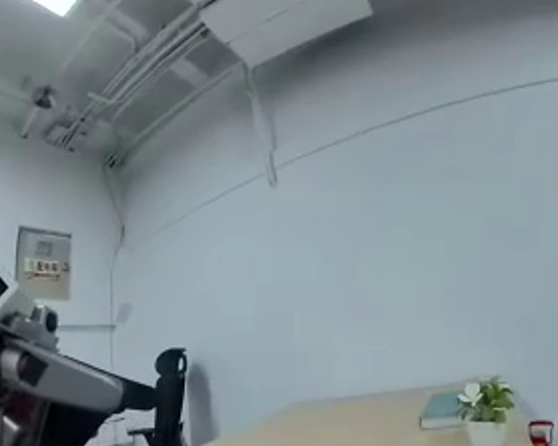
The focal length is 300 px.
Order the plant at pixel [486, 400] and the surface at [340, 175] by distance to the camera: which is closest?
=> The plant at pixel [486, 400]
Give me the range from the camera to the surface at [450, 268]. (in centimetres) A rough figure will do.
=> 120 centimetres
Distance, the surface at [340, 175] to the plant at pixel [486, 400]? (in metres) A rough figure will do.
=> 1.41 metres
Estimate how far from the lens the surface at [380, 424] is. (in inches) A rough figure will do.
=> 28 inches
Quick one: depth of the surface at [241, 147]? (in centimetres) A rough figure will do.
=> 220 centimetres
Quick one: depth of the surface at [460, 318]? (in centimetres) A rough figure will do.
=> 111 centimetres
